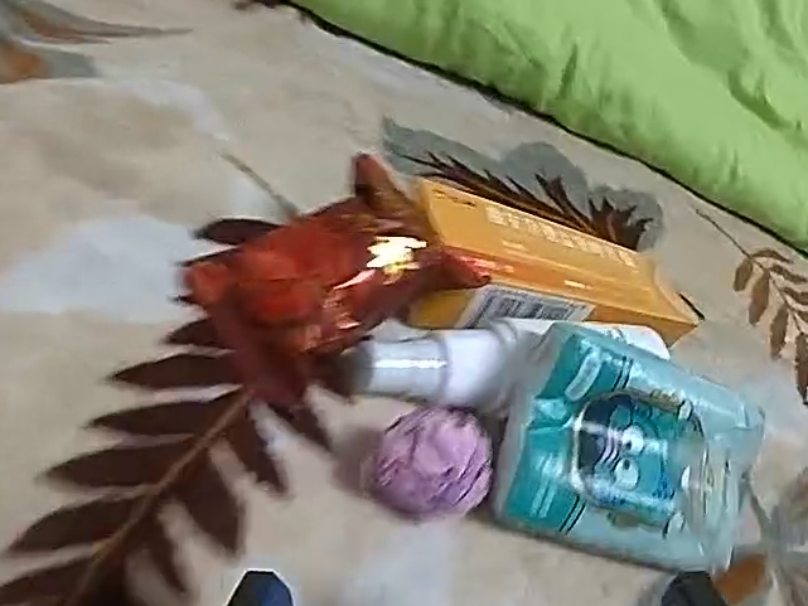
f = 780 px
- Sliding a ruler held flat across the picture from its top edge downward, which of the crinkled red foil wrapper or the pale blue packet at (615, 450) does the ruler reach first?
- The crinkled red foil wrapper
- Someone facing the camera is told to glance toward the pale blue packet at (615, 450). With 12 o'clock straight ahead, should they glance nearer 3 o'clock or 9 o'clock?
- 9 o'clock
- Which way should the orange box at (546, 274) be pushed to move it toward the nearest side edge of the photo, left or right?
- Right
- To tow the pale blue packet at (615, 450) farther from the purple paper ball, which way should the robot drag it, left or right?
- Right
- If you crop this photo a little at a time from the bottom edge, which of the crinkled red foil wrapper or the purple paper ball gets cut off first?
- The purple paper ball
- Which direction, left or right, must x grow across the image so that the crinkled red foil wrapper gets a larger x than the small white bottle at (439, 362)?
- Left
